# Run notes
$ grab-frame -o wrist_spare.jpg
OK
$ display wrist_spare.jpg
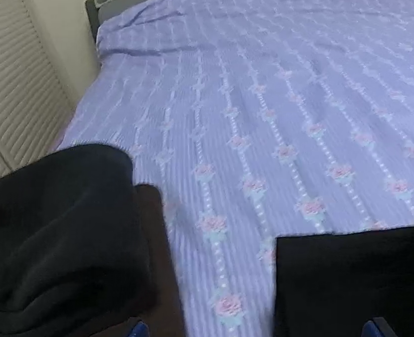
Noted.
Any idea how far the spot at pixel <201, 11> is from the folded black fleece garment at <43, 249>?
111.4 cm
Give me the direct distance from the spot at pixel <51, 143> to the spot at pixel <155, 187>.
154.7 cm
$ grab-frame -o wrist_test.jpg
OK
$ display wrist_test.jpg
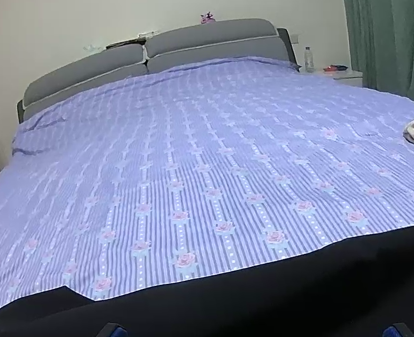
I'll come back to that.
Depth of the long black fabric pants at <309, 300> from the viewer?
19.4 cm
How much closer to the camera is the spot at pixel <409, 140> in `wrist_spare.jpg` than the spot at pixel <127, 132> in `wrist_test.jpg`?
60.1 cm
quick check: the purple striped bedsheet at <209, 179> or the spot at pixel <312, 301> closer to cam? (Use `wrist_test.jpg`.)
The spot at pixel <312, 301>
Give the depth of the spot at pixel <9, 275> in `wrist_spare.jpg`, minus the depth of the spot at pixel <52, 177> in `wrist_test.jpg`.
-52.5 cm
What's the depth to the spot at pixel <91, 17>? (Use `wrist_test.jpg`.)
198.1 cm
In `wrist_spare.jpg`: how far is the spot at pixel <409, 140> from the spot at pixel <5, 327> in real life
47.5 cm
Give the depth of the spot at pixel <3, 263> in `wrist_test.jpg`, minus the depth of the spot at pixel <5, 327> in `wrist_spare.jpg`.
22.5 cm
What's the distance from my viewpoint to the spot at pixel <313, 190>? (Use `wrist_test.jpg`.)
41.2 cm
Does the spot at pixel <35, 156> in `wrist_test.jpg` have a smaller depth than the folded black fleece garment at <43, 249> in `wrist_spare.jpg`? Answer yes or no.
No
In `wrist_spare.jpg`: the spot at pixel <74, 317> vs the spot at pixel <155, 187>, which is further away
The spot at pixel <155, 187>
